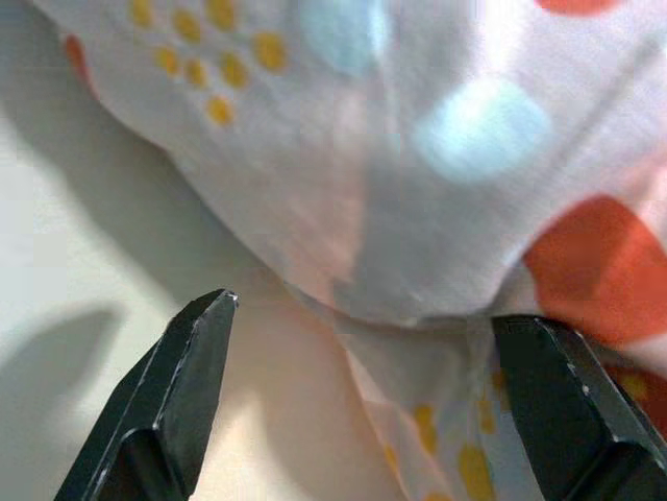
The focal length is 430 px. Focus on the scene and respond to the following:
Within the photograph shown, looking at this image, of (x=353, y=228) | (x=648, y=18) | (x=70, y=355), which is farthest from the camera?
(x=70, y=355)

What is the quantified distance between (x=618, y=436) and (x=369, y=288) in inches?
2.14

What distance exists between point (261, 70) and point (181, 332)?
0.184 feet

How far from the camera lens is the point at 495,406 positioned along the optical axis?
3.88 inches

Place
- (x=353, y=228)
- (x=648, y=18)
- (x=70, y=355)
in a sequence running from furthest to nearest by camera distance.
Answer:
(x=70, y=355), (x=353, y=228), (x=648, y=18)

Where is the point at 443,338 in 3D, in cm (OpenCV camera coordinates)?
(2.8, 2.3, 11.1)

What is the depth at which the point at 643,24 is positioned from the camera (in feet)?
0.215

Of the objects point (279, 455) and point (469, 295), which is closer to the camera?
point (469, 295)

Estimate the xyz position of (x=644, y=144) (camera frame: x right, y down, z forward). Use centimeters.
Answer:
(5.1, -1.7, 6.9)

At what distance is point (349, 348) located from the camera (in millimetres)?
138

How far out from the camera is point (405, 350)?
0.403ft

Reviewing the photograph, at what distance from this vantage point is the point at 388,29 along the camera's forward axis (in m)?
0.073

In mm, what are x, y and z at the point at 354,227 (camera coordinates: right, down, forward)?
(4, -5, 92)

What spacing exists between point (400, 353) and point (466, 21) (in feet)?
0.288

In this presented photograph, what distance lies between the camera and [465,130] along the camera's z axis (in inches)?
2.78

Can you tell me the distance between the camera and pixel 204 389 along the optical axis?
0.087m

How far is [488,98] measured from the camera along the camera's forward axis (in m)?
0.072

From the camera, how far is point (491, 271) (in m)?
0.083

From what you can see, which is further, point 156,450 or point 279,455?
point 279,455

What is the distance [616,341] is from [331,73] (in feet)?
0.243

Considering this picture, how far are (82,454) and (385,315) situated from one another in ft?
0.220

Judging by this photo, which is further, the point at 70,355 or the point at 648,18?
the point at 70,355

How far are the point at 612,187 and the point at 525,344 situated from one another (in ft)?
0.117
